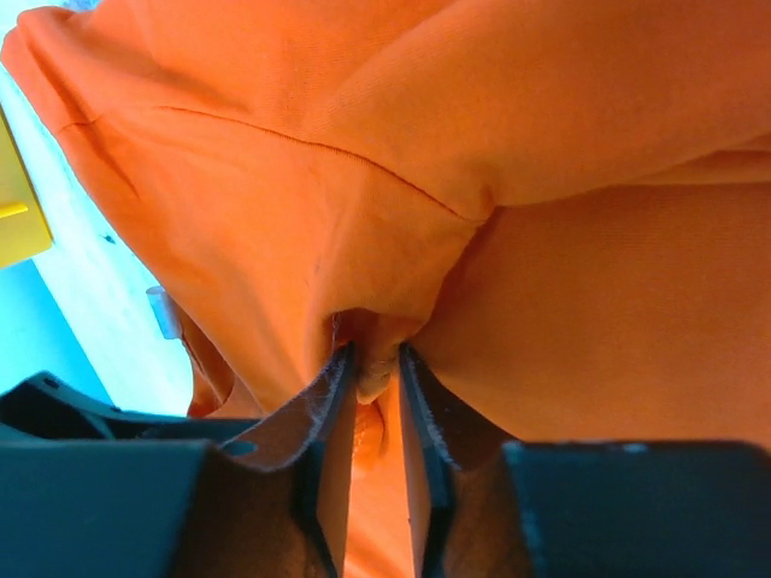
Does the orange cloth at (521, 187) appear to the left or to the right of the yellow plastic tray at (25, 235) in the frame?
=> Right.
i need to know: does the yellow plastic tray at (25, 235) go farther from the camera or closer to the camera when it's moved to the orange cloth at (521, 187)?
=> Closer.
